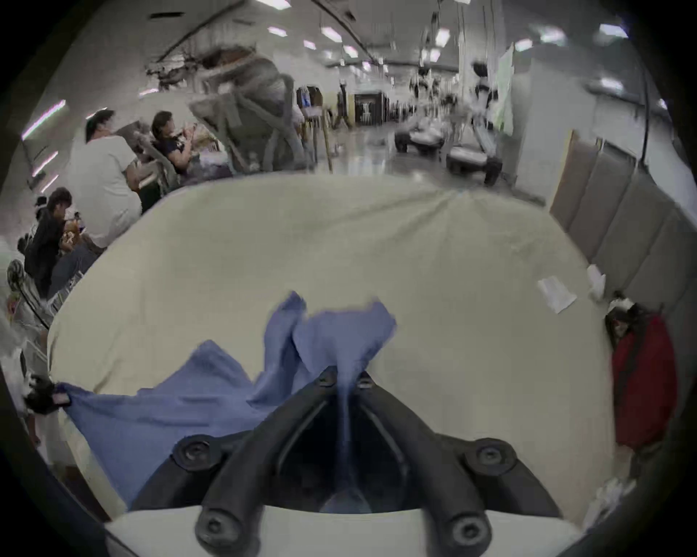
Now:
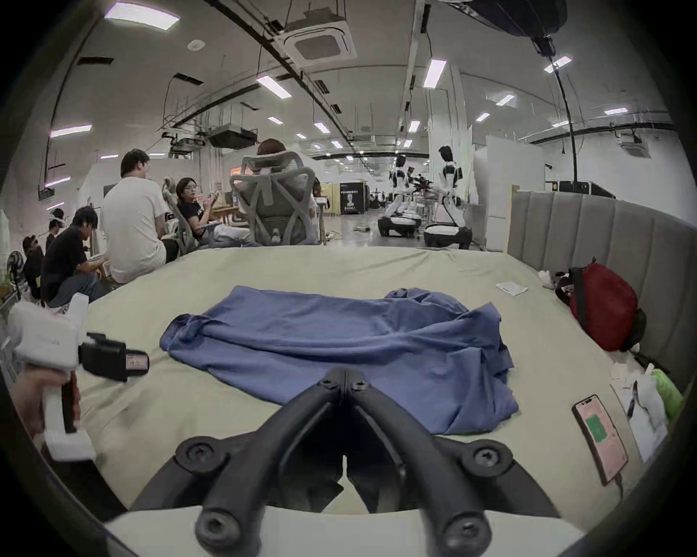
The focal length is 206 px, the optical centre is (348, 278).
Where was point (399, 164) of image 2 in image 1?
[421, 73]
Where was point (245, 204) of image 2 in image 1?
[213, 129]
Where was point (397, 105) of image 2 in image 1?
[423, 15]
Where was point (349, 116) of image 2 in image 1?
[365, 24]
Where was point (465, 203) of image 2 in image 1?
[497, 129]
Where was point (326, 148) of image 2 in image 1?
[340, 57]
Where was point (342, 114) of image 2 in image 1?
[356, 22]
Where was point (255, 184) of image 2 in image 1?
[217, 104]
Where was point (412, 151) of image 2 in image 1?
[439, 64]
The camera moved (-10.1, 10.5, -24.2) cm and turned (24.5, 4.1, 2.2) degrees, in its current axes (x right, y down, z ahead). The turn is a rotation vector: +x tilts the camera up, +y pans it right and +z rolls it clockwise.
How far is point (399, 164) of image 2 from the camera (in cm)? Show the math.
Match in image 1: (421, 73)
Lens distortion: too large to triangulate
Depth: about 335.5 cm
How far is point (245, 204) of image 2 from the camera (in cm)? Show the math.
Match in image 1: (213, 129)
Lens distortion: too large to triangulate
Depth: about 115.0 cm
